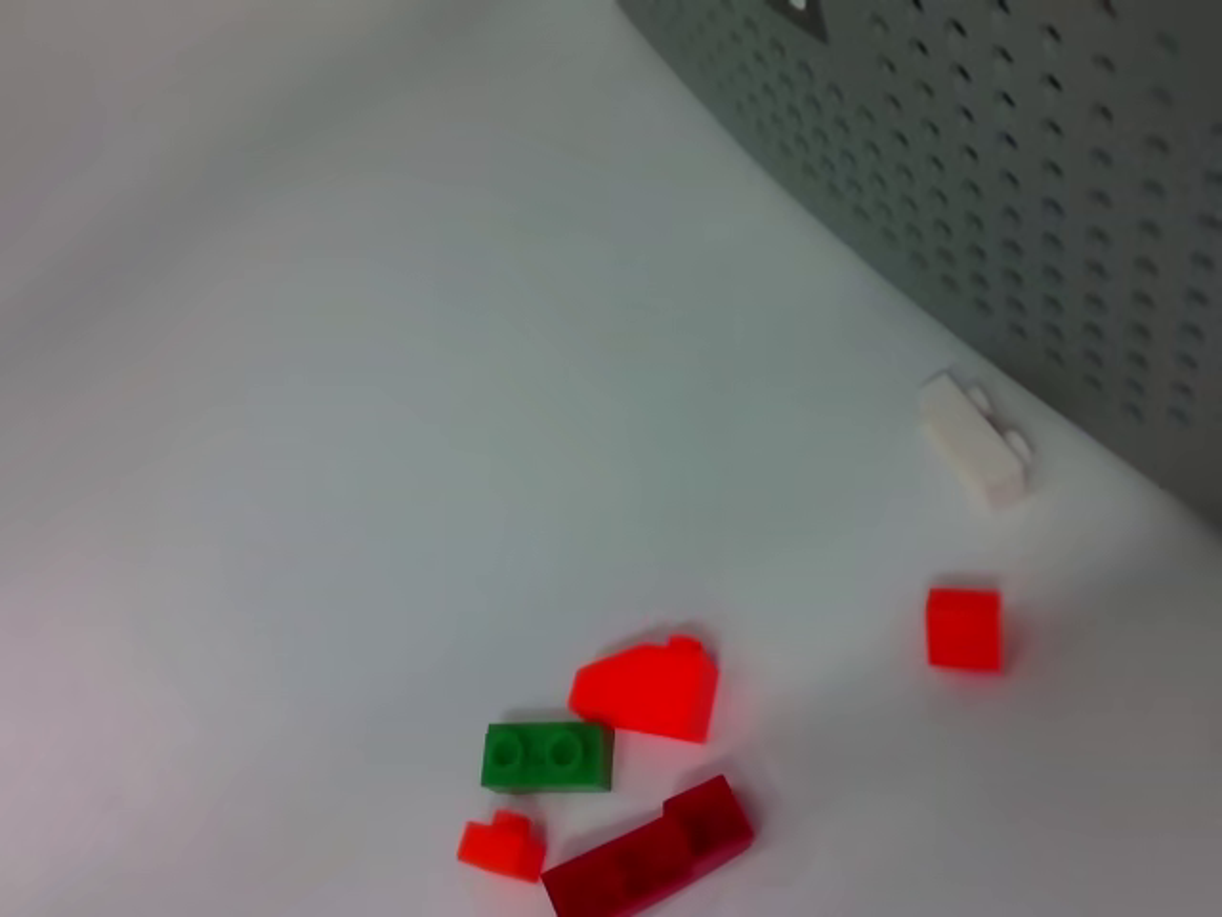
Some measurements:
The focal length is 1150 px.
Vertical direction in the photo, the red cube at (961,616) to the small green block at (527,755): down.
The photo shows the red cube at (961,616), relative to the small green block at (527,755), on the right.
